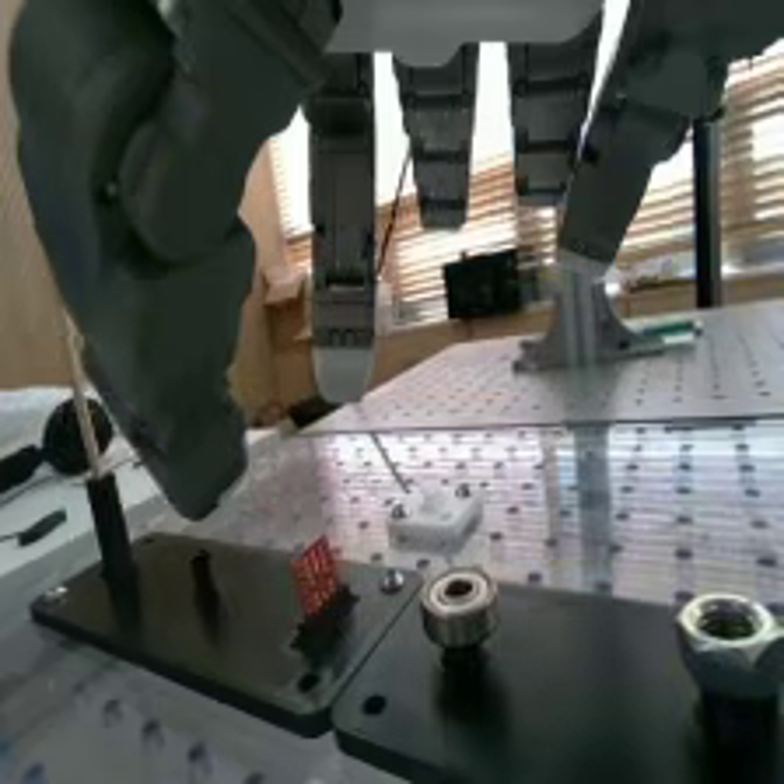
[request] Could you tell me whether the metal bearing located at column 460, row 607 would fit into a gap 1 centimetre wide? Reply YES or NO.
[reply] NO
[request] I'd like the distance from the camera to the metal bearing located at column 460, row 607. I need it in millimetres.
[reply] Roughly 140 millimetres.
